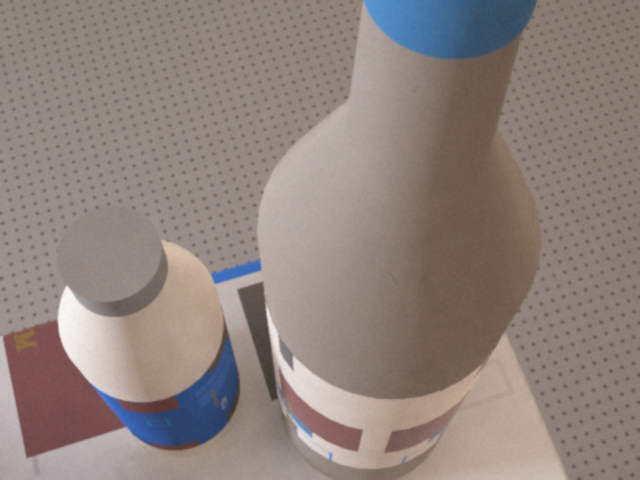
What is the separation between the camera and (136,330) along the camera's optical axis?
0.28 meters

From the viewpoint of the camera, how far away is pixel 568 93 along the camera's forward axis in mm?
1579

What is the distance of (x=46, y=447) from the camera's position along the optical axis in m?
0.41

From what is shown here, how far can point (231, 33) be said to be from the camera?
1.62 meters

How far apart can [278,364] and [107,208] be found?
0.08 meters

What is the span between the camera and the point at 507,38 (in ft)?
0.50

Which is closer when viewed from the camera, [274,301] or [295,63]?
[274,301]

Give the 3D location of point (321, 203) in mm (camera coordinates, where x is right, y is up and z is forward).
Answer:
(0, 8, 212)

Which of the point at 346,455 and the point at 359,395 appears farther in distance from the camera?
the point at 346,455

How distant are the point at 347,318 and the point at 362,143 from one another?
5.3 centimetres

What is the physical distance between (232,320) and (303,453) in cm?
7.4

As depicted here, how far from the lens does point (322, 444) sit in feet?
1.14

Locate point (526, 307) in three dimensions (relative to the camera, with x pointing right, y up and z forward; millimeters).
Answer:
(318, -104, 1420)

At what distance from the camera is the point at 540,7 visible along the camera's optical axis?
165.2 centimetres

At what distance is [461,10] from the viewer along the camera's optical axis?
0.460 ft

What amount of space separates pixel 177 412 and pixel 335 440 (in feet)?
0.19

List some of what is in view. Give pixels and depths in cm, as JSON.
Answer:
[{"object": "bottle", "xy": [148, 332], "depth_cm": 28.5}]

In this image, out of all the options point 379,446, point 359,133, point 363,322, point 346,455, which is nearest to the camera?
point 359,133
